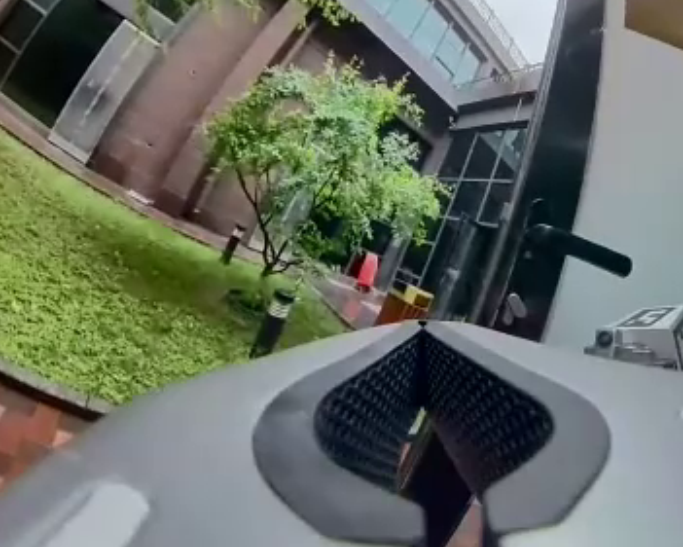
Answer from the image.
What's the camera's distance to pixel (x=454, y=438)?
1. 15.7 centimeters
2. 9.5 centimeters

2

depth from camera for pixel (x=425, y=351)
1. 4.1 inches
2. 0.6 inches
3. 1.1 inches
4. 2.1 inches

1

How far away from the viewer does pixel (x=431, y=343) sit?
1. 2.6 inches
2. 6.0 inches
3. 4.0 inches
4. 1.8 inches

3

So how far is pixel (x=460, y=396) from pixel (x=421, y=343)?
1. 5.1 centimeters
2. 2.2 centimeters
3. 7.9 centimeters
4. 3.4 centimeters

2

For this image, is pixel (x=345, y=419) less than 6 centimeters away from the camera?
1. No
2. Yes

1

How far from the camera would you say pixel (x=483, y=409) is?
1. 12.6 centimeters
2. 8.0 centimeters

2

